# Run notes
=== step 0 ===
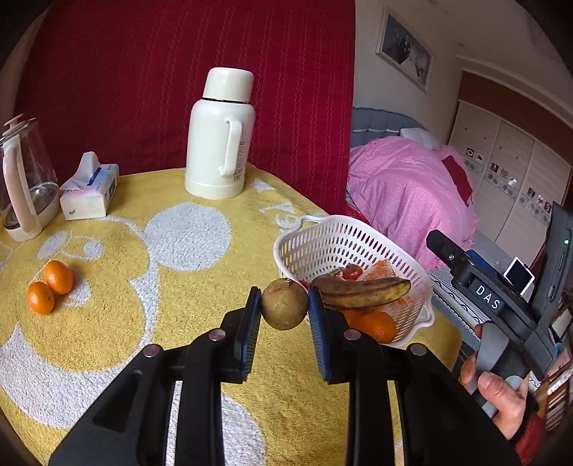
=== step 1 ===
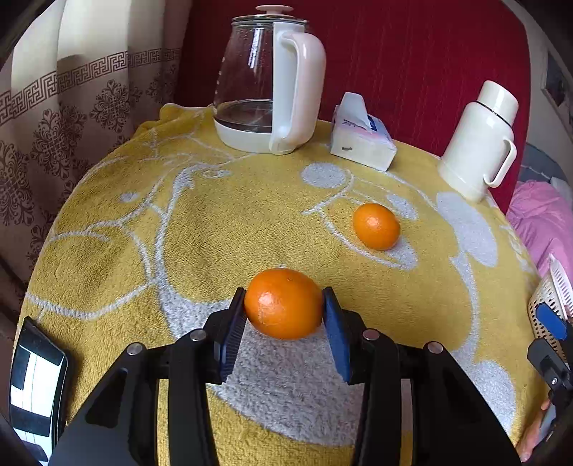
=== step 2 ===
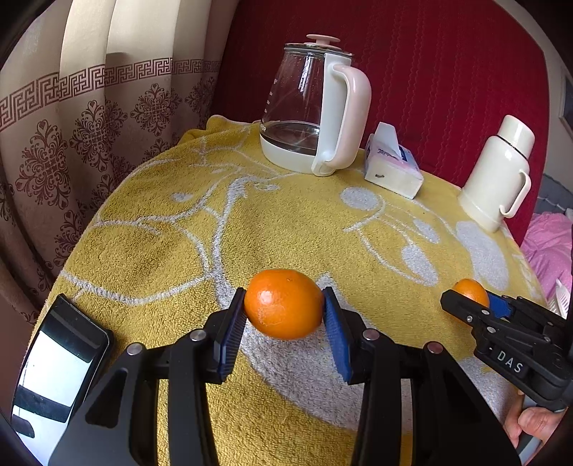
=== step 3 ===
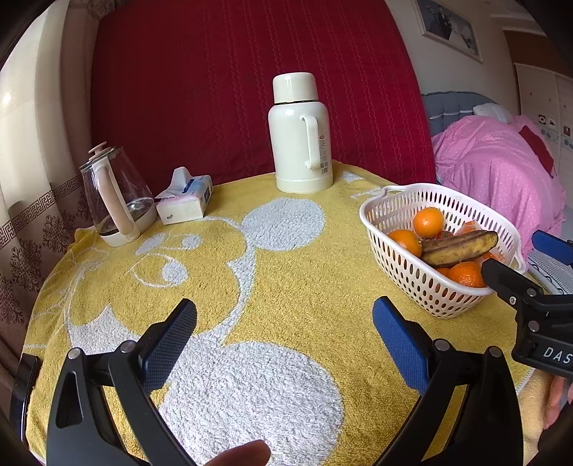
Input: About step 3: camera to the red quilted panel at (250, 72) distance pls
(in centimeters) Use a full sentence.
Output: The red quilted panel at (250, 72) has a depth from the camera of 76.8 centimetres.
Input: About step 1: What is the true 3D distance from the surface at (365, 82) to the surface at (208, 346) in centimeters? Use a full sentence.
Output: A straight line from the surface at (365, 82) to the surface at (208, 346) would be 88.9 centimetres long.
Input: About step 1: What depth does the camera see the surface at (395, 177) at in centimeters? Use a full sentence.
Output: The image puts the surface at (395, 177) at a depth of 29.0 centimetres.
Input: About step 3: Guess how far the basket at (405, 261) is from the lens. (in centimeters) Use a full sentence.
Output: The estimated depth of the basket at (405, 261) from the camera is 15.8 centimetres.
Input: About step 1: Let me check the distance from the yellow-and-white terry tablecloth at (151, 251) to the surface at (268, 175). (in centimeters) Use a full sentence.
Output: As the crow flies, the yellow-and-white terry tablecloth at (151, 251) to the surface at (268, 175) is 14.7 centimetres.
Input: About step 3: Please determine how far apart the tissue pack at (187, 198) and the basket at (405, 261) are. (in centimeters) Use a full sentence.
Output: The basket at (405, 261) lies at a distance from the tissue pack at (187, 198) of about 37.1 centimetres.
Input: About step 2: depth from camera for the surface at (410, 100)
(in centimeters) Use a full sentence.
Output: Looking through the camera, the surface at (410, 100) is about 63.5 centimetres away.
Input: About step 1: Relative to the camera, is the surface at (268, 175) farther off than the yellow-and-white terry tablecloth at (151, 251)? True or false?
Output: True.
